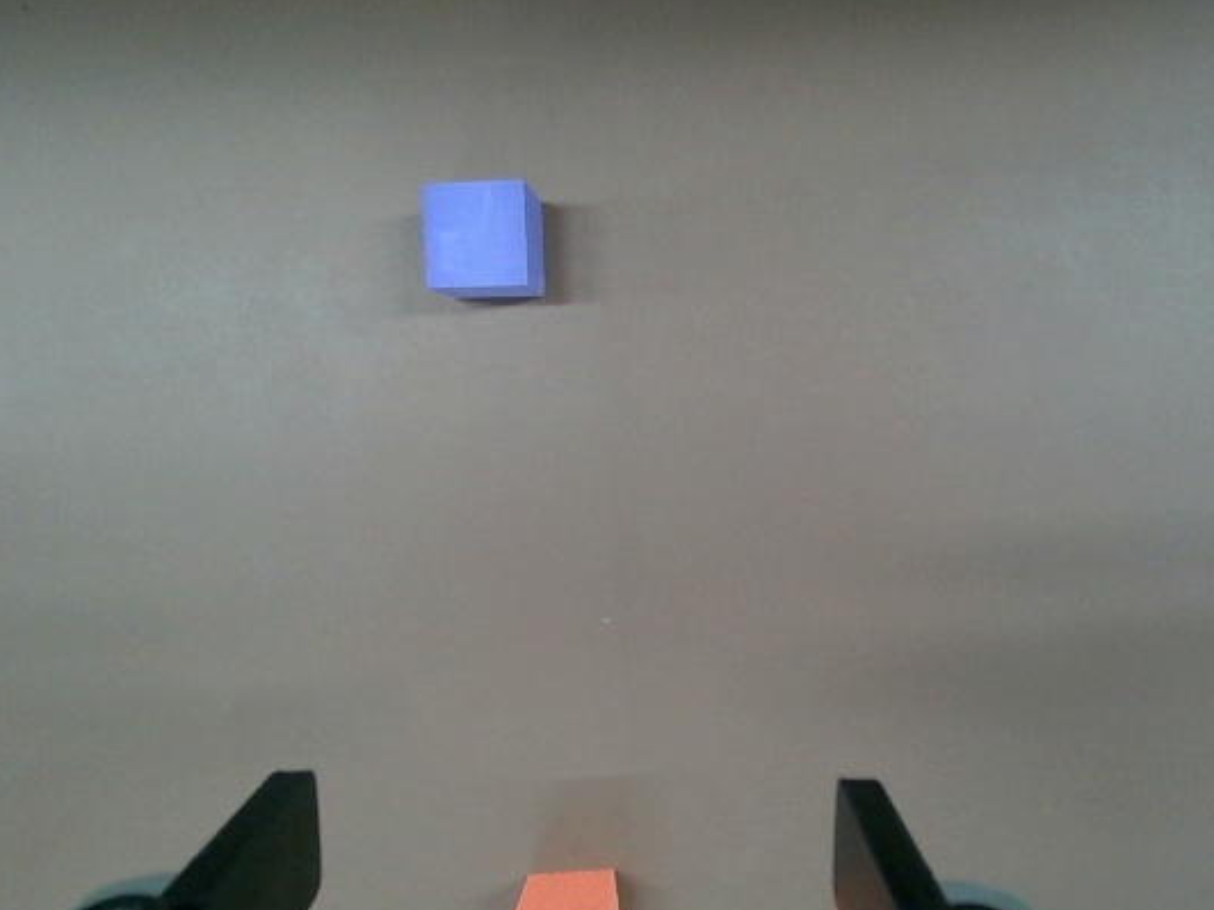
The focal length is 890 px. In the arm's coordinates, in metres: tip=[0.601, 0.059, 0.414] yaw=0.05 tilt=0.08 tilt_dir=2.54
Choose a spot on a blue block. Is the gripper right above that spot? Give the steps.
Blue block: pixel (482, 224)
Going straight down, the gripper lands at: (659, 520)
Error right in the image ≈ -0.096 m
Error up in the image ≈ 0.178 m
Image right, in the arm's axes = (cos(yaw), sin(yaw)) = (cos(0.05), sin(0.05)) = (0.999, 0.050)
Image up, in the arm's axes = (-sin(yaw), cos(yaw)) = (-0.050, 0.999)
Move = error right × image right + error up × image up = -0.096 × (0.999, 0.050) + 0.178 × (-0.050, 0.999) = (-0.105, 0.173) m
New position = tip + move = (0.601, 0.059) + (-0.105, 0.173) = (0.496, 0.232) m
Distance to move = √((-0.105)² + 0.173²) = 0.202 m
Lined up (within 0.02 m)? 0.202 ≥ 0.02, so no
